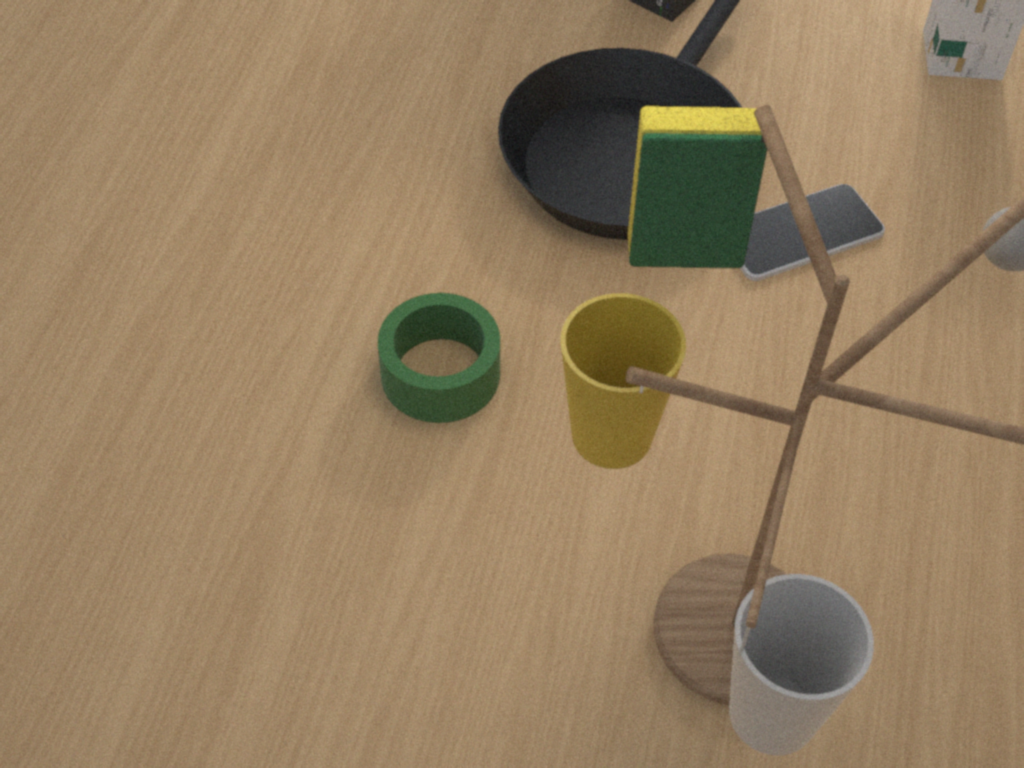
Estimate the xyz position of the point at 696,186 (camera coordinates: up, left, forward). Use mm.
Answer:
(116, -108, 827)

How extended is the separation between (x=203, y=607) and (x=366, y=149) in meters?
0.506

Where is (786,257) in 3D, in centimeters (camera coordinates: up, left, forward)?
(11.6, -25.1, 128.9)

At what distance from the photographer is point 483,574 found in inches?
43.33

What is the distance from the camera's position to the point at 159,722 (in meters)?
1.025

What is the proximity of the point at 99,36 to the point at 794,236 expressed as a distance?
29.36 inches

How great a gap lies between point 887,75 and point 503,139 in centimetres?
42.1

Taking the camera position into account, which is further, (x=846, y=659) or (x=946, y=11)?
(x=946, y=11)

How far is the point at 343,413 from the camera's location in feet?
3.904

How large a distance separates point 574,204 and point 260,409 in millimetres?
360

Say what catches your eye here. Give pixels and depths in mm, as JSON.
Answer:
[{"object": "cup", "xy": [797, 657], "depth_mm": 860}]

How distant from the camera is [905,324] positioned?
1.255 meters

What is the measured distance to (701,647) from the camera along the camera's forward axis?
1.051 metres

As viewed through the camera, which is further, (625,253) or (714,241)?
(625,253)

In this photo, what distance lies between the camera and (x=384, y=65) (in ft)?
4.755

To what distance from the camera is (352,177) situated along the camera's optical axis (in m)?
1.354

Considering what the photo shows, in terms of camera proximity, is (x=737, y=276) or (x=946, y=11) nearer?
(x=737, y=276)

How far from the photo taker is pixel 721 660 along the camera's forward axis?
104.5 centimetres
